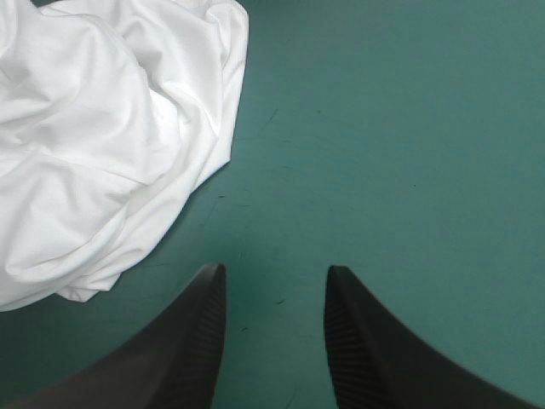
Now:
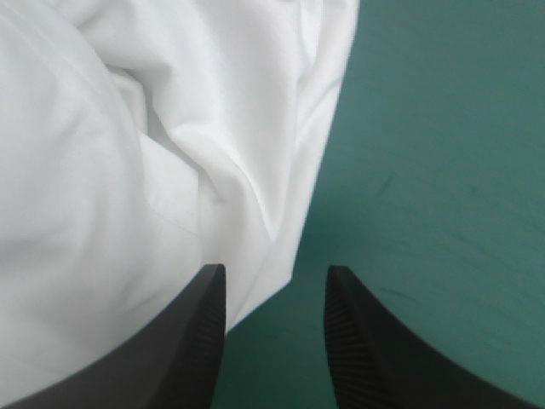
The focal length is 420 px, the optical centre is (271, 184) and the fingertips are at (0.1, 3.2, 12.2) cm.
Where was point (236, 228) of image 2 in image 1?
[197, 130]
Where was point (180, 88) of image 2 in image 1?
[165, 62]
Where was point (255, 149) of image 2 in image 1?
[204, 92]
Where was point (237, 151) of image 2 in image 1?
[195, 94]
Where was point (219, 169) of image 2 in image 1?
[187, 102]
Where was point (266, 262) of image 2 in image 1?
[215, 146]
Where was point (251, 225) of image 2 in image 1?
[205, 128]
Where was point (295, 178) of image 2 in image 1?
[226, 107]
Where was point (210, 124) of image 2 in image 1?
[181, 82]
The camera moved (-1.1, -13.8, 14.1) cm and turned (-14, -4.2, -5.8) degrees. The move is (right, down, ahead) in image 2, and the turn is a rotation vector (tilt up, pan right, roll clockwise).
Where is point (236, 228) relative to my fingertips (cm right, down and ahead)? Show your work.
Match in image 1: (197, 130)
Lens distortion: small
With the camera's turn undone = (197, 130) rotated by (14, 4.2, 5.8) degrees = (236, 15)
Shift in y = 15 − 228 = -213 px
Pixels from centre = 15 − 184 = -169 px
Depth = (focal length × move down − pixels from centre × move ahead) ÷ shift = (420 × (-13.8) − (-169) × 14.1) ÷ (-213) = (-5796 − (-2382.9)) ÷ (-213) = -3413.1 ÷ (-213) = 16.0 cm
Right of the camera = (x − centre x) × depth ÷ focal length = (236 − 271) × 16.0 ÷ 420 = -1.3 cm
Down from the camera = (y − centre y) × depth ÷ focal length = (228 − 184) × 16.0 ÷ 420 = 1.7 cm
Offset = (right, down, depth) − fingertips = (-1.3, 1.7, 16.0) − (0.1, 3.2, 12.2) = (-1.4, -1.5, 3.8) cm
Between the fingers? no
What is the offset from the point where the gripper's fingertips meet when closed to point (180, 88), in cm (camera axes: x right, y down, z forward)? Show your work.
Match in image 1: (165, 62)
Lens distortion: small
With the camera's turn undone = (165, 62) rotated by (14, 4.2, 5.8) degrees = (207, -67)
Shift in y = -67 − 88 = -155 px
Pixels from centre = -67 − 184 = -251 px
Depth = (focal length × move down − pixels from centre × move ahead) ÷ shift = (420 × (-13.8) − (-251) × 14.1) ÷ (-155) = (-5796 − (-3539.1)) ÷ (-155) = -2256.9 ÷ (-155) = 14.6 cm
Right of the camera = (x − centre x) × depth ÷ focal length = (180 − 271) × 14.6 ÷ 420 = -3.2 cm
Down from the camera = (y − centre y) × depth ÷ focal length = (88 − 184) × 14.6 ÷ 420 = -3.3 cm
Offset = (right, down, depth) − fingertips = (-3.2, -3.3, 14.6) − (0.1, 3.2, 12.2) = (-3.3, -6.5, 2.4) cm
Between the fingers? no
